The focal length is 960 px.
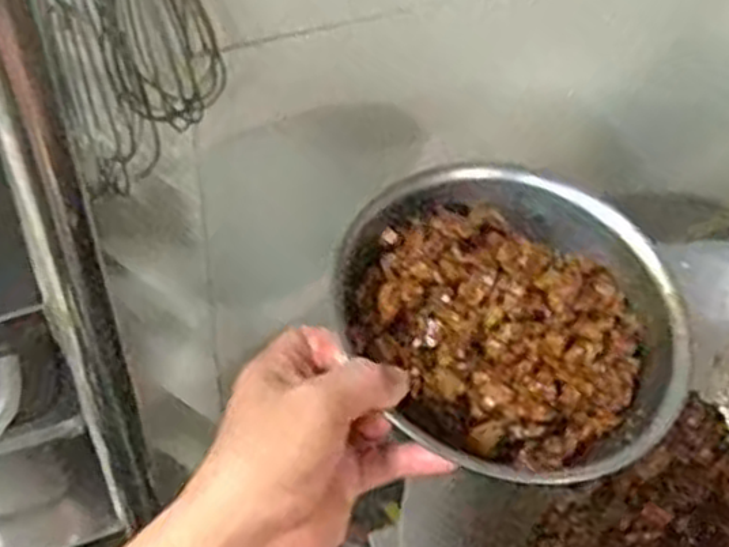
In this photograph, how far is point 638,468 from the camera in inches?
32.05

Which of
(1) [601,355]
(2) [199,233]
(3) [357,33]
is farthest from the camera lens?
(2) [199,233]

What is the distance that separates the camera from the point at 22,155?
46.1 cm

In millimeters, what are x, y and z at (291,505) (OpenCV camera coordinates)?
(-31, 100, 414)

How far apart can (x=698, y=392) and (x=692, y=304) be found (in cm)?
8.2

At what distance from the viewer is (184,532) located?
0.40m

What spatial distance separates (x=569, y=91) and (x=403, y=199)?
0.947 ft

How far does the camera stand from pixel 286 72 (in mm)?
667

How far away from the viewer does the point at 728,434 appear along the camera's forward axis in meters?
0.83

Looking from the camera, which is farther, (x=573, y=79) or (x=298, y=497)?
(x=573, y=79)

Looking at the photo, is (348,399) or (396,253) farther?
(396,253)

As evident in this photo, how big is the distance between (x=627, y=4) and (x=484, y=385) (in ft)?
1.23

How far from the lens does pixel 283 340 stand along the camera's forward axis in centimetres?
49.6

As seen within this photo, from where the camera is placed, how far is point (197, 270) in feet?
2.56

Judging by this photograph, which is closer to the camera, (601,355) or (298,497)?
(298,497)

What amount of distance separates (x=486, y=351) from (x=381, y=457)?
85 mm

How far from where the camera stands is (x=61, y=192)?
1.631 ft

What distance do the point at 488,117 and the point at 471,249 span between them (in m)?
0.27

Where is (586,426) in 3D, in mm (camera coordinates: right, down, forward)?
(123, 84, 533)

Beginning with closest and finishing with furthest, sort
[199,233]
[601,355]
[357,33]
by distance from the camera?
[601,355]
[357,33]
[199,233]

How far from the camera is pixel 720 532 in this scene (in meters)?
0.80

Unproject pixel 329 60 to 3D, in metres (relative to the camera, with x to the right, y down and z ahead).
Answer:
(-0.024, -0.149, 0.671)

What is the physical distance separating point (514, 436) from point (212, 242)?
0.33 meters
